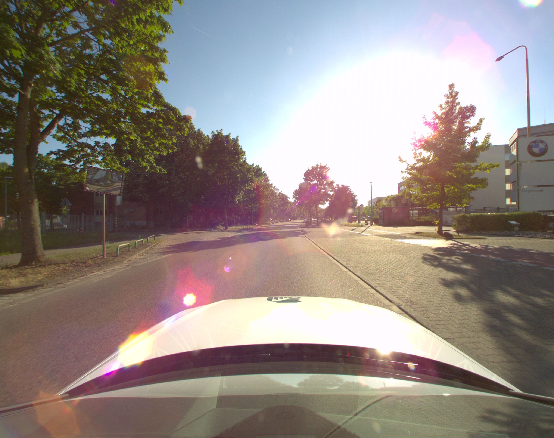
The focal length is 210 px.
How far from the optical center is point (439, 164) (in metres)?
12.8

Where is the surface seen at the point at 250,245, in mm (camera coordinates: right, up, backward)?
(-1786, -1611, -12340)

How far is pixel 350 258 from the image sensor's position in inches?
309

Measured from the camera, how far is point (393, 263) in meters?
6.72

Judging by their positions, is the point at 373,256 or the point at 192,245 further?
the point at 192,245

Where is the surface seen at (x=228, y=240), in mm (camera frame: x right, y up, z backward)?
(-3997, -1743, -15824)

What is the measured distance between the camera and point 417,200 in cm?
1438

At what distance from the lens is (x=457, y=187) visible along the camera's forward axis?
13917mm

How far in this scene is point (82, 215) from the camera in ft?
77.8

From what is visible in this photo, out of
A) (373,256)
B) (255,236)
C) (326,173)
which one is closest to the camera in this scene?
(373,256)

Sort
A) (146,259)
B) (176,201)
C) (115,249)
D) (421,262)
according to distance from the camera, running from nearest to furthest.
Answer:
(421,262), (146,259), (115,249), (176,201)

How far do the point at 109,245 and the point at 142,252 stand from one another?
3.18 m

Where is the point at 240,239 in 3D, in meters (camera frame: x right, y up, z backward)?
(-3.20, -1.72, -16.34)

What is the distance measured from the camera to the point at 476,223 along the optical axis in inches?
599

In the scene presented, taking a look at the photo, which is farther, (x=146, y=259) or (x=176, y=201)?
(x=176, y=201)

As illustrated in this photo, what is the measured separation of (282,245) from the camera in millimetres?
12091

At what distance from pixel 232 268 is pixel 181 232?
20404 millimetres

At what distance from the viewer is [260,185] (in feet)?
136

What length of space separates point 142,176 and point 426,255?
2815 cm

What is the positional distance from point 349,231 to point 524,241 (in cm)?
1213

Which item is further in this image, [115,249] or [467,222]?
[467,222]

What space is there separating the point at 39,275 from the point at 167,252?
15.9 ft

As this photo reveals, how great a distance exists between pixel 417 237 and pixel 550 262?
7.58 meters
